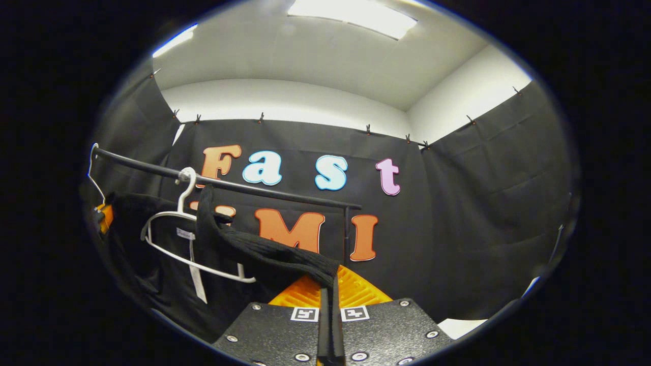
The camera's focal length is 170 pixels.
nearer the camera, the spot at pixel (344, 145) or the spot at pixel (274, 182)	the spot at pixel (274, 182)
the spot at pixel (462, 170) range from camera	0.86 m
which farther the spot at pixel (305, 81) or the spot at pixel (277, 160)	the spot at pixel (305, 81)
the spot at pixel (252, 206) distance from lens	0.79 m
the spot at pixel (450, 106) distance from lens	1.32 m
